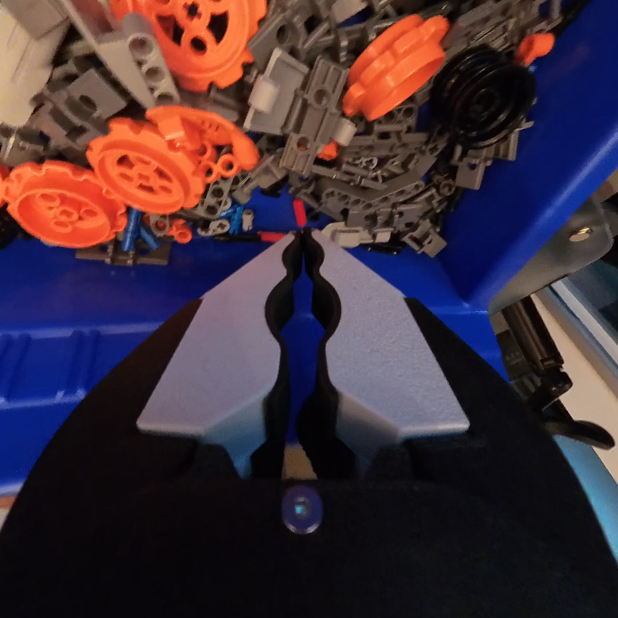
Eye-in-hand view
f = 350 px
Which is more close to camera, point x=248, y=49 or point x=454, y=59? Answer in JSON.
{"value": "point x=248, y=49"}
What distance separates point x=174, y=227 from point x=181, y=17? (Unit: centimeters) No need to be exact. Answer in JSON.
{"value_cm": 9}
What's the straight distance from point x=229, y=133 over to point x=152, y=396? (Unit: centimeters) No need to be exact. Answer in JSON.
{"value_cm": 9}
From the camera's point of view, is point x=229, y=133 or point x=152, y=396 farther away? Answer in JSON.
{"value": "point x=229, y=133"}
